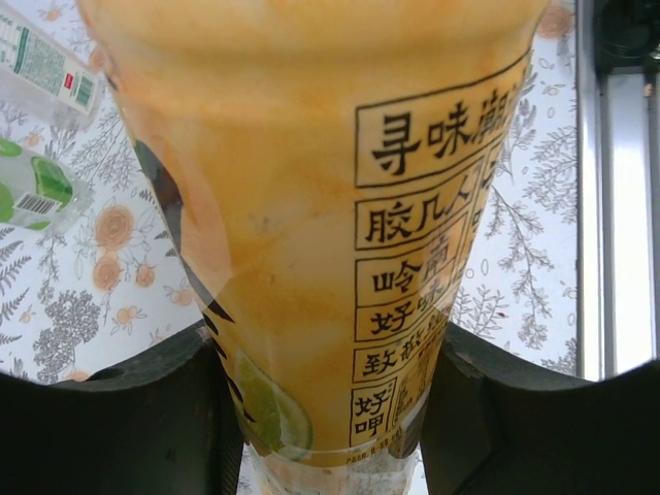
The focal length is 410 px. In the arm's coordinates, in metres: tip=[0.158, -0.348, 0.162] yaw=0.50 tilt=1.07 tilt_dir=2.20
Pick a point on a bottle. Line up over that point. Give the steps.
Bottle: at (310, 206)
Going straight down, the gripper lands at: (329, 299)
Offset right in the image ≈ 0.024 m (measured in the arm's xy plane; from this camera angle, the point appears left of the landing spot)
Offset up in the image ≈ 0.003 m
Image right, in the arm's axes = (cos(yaw), sin(yaw)) = (cos(0.50), sin(0.50)) = (0.878, 0.479)
Image up, in the arm's axes = (-sin(yaw), cos(yaw)) = (-0.479, 0.878)
Move = offset right × image right + offset up × image up = 0.024 × (0.878, 0.479) + 0.003 × (-0.479, 0.878) = (0.020, 0.014) m
New position = tip + move = (0.158, -0.348) + (0.020, 0.014) = (0.178, -0.334) m
Distance to move = √(0.020² + 0.014²) = 0.024 m
Already lined up (within 0.02 m)? 0.024 ≥ 0.02, so no
